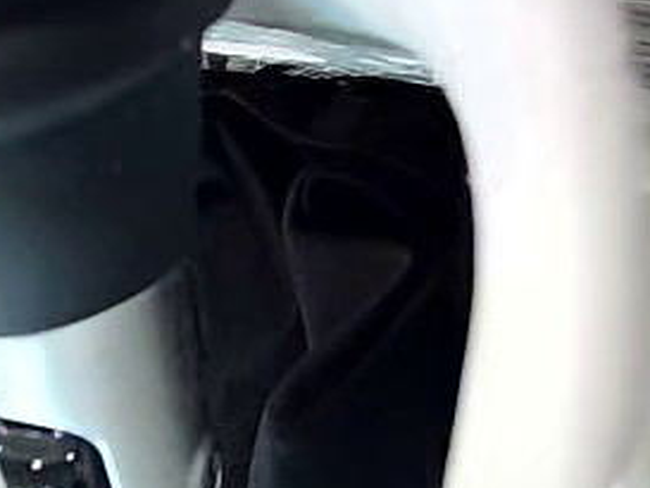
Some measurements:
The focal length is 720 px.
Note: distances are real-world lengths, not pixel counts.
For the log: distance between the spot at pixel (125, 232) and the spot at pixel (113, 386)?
17 millimetres
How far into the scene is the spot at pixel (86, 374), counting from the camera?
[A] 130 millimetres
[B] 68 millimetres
[B]
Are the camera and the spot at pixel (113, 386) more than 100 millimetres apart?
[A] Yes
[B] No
[B]
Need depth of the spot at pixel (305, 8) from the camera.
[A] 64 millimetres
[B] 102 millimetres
[A]
